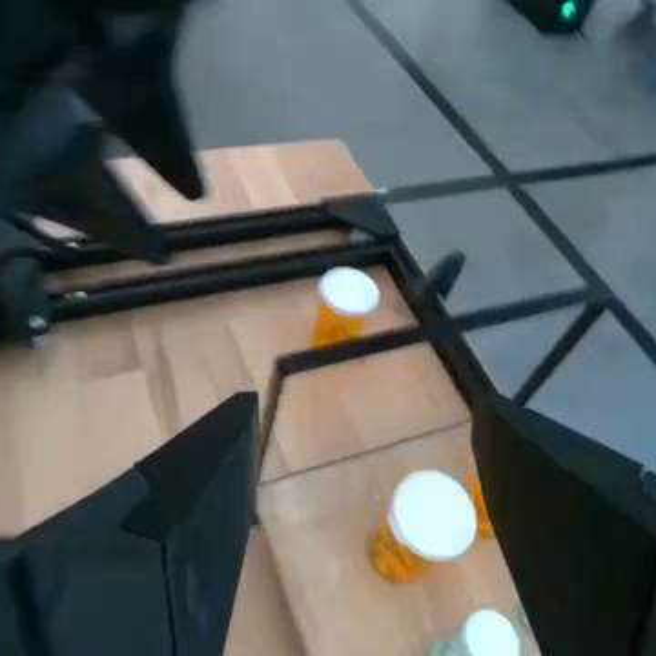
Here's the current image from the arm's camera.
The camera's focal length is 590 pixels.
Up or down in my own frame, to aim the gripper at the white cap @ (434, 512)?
Down.
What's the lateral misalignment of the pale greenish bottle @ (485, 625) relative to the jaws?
7.7 centimeters right.
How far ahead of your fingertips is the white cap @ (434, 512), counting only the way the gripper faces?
Approx. 15.3 centimeters.
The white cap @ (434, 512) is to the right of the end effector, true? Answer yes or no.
Yes.
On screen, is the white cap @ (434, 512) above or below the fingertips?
Below.
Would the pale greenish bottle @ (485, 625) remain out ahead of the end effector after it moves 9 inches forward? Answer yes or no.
No.
